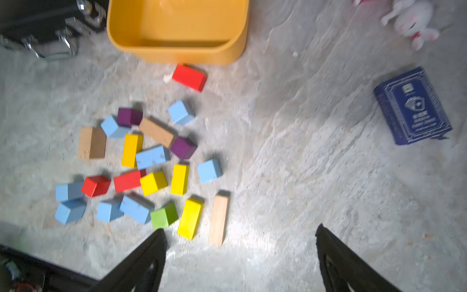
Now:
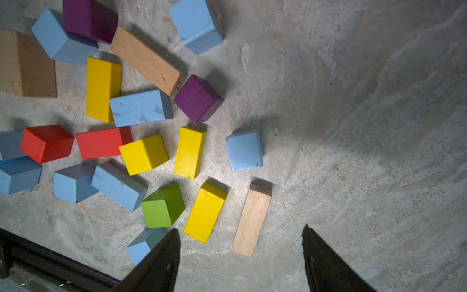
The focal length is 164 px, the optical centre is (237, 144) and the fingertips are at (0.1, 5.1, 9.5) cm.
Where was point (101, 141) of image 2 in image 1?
[128, 179]
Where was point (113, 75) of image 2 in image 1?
[138, 141]
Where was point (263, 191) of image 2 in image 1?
[223, 195]
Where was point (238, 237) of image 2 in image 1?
[211, 230]
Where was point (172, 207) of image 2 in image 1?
[169, 216]
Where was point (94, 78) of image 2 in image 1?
[128, 144]
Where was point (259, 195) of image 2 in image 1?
[221, 198]
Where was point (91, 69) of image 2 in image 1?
[127, 140]
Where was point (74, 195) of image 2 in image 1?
[109, 215]
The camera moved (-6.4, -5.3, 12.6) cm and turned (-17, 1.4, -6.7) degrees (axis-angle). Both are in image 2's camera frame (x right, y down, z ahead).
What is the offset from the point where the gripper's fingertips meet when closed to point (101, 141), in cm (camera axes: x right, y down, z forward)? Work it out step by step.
Match in image 1: (128, 179)
Lens distortion: small, but non-square pixels can throw off triangulation
Depth by eye ≈ 18.7 cm
Right of the camera = (x − centre x) × depth ÷ focal length = (101 − 237) × 18.7 ÷ 164 = -15.5 cm
Down from the camera = (y − centre y) × depth ÷ focal length = (141 − 144) × 18.7 ÷ 164 = -0.3 cm
Offset = (right, down, depth) − fingertips = (-15.5, -0.3, 18.7) − (0.1, 5.1, 9.5) = (-15.6, -5.4, 9.2) cm
Would closing now pinch that exact spot? no
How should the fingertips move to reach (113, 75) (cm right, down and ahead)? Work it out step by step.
Match in image 1: (138, 141)
Lens distortion: small
With the camera's turn undone = (138, 141) rotated by (17, -1.4, 6.7) degrees = (130, 77)
Parallax in x = 130 − 113 = 17 px
Pixels from centre = 130 − 237 = -107 px
Depth = (focal length × move right − pixels from centre × move ahead) ÷ parallax = (164 × (-6.4) − (-107) × 12.6) ÷ 17 = (-1049.6 − (-1348.2)) ÷ 17 = 298.6 ÷ 17 = 17.6 cm
Right of the camera ≈ -13.3 cm
Down from the camera ≈ -6.9 cm
Offset = (right, down, depth) − fingertips = (-13.3, -6.9, 17.6) − (0.1, 5.1, 9.5) = (-13.4, -12.0, 8.1) cm
Would closing now pinch that exact spot? no
